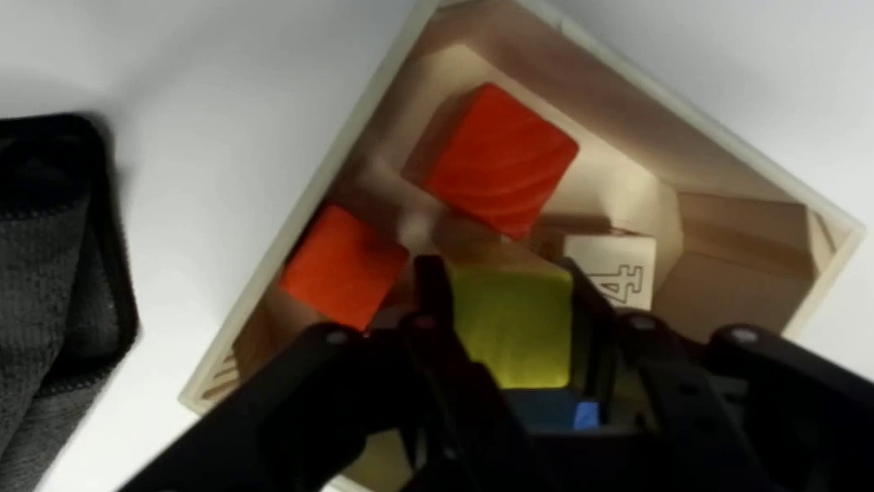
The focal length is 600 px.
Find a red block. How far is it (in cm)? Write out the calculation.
Position in the image: (348, 261)
Edge pixels: (318, 310), (369, 226)
Apparent size = √((369 - 318)² + (310 - 226)²) = 98 px
True size ≈ 2.9 cm
Depth = focal length × true size / apparent size = 600 × 2.9 / 98 = 17.8 cm
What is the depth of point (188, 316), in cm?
20.7
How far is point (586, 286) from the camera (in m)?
0.146
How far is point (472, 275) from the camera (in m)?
0.147
